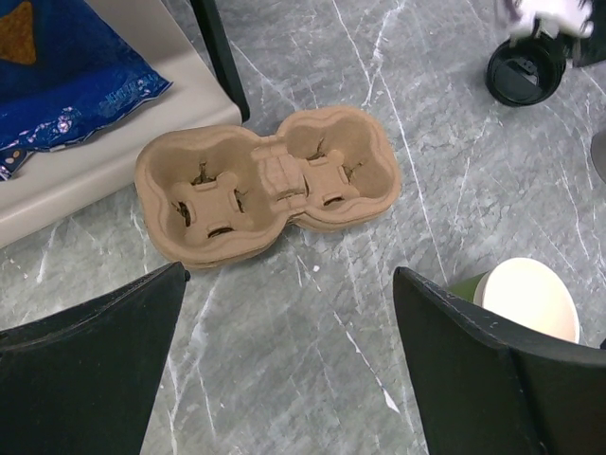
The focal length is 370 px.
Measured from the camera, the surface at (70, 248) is 30.1 centimeters away.
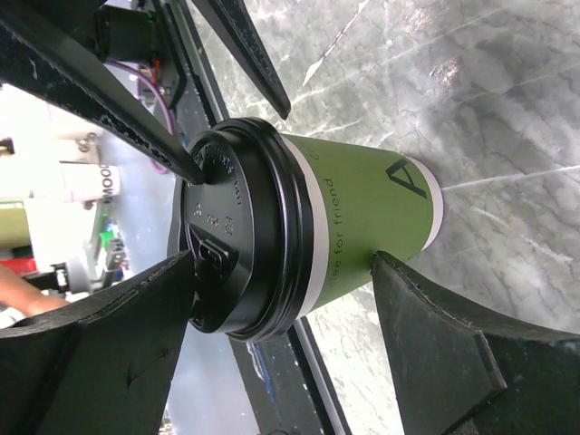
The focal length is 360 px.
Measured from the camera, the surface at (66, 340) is 6.7 centimeters away.
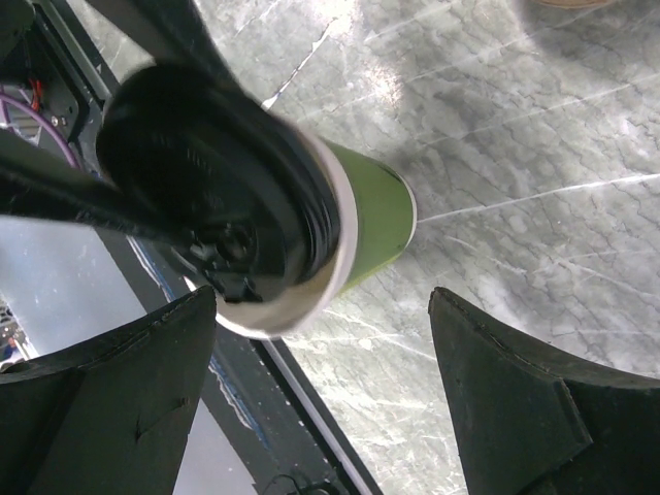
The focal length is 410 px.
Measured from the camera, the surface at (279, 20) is 25.2 centimeters away.
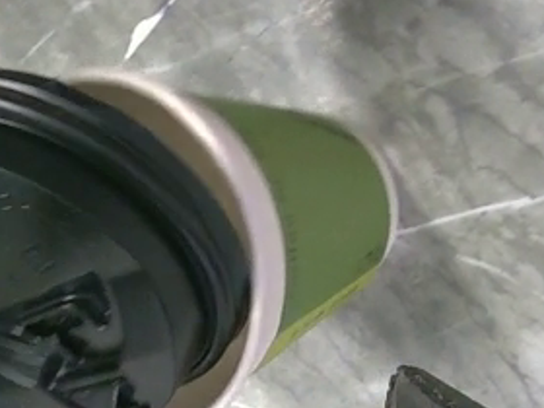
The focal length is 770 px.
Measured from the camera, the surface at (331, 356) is 27.2 centimeters away.
